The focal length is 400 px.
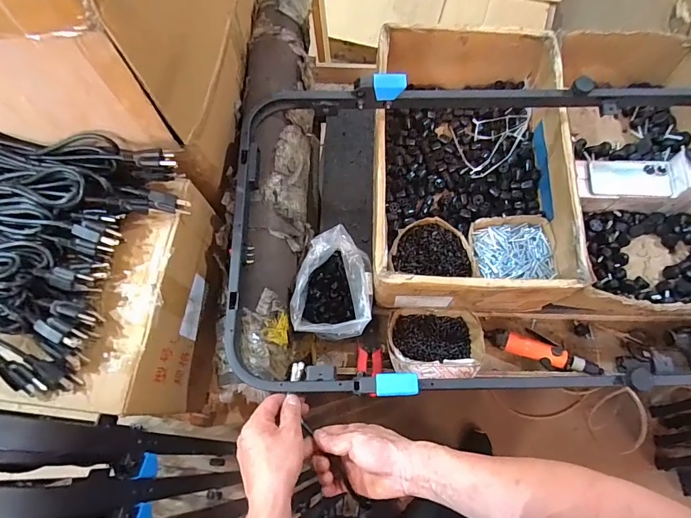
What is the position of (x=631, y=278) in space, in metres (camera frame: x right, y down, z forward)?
(0.583, 0.041, 0.781)

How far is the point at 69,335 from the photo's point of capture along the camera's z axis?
51.9 cm

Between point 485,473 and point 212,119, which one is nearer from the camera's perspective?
point 485,473

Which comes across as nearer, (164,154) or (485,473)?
(485,473)

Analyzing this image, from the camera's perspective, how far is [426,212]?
857 millimetres

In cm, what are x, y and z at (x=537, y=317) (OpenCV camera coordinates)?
(41.9, 12.7, 84.3)

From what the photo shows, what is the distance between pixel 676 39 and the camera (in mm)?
860

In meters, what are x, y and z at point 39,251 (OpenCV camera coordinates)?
(-0.398, -0.008, 0.558)

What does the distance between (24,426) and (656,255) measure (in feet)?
3.526

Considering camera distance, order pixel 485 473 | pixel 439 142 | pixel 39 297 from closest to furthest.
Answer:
pixel 485 473 < pixel 39 297 < pixel 439 142

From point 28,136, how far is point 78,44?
0.207 meters

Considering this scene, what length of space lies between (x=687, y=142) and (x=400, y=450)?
3.149 feet

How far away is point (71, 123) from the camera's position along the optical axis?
1.849 feet

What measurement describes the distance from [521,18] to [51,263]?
207.0 cm

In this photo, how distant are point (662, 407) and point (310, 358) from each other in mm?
1258

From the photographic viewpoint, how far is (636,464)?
49.75 inches

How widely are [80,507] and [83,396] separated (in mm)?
129

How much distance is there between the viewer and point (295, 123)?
2.461 feet

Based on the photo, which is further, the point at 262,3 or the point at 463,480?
the point at 262,3

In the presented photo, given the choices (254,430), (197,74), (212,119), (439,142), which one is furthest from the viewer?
(439,142)

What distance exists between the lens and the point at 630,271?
810mm

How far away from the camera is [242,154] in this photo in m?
0.670

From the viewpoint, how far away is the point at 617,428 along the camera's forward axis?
1181mm
